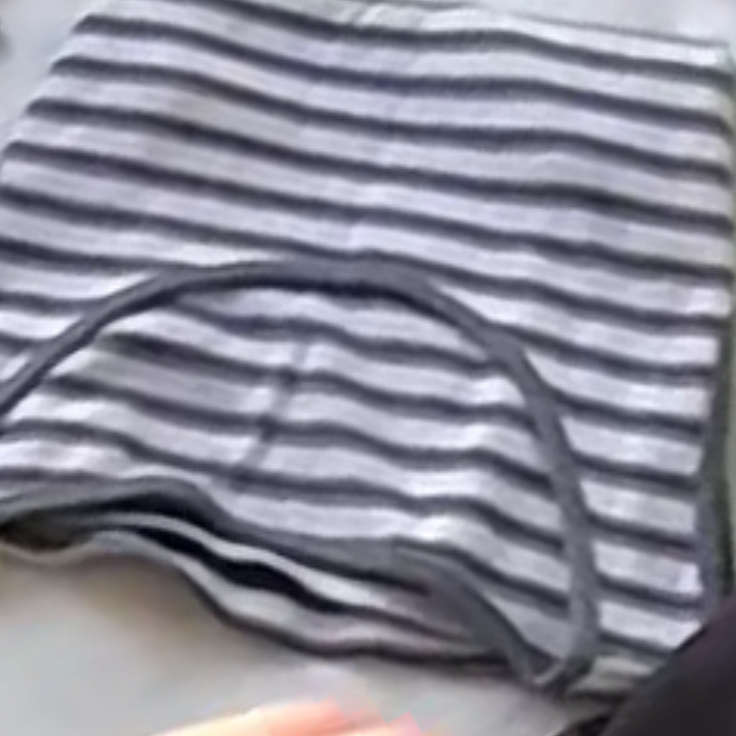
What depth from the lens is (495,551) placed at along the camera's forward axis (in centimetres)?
54.8

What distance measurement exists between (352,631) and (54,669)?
8.1 cm

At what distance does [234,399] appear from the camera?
0.58 m

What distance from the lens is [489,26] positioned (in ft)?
2.12

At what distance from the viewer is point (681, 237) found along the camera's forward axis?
0.60 meters

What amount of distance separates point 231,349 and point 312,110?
0.311 ft

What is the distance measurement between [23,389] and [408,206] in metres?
0.13

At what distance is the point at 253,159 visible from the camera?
2.081 ft

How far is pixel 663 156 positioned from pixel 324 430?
13.9 centimetres

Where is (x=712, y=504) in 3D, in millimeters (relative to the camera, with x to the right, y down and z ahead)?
(97, 38, 552)

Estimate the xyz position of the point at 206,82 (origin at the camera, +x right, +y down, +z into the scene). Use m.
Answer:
(-0.054, -0.095, 0.646)

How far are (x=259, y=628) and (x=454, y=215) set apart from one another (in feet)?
0.50

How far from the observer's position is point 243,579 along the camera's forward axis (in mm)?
551

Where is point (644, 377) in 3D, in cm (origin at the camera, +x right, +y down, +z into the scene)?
(8.2, 0.3, 57.8)

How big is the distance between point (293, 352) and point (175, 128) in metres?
0.10

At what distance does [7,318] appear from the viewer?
1.971ft

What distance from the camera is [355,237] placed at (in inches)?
24.29

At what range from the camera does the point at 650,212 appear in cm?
60.4
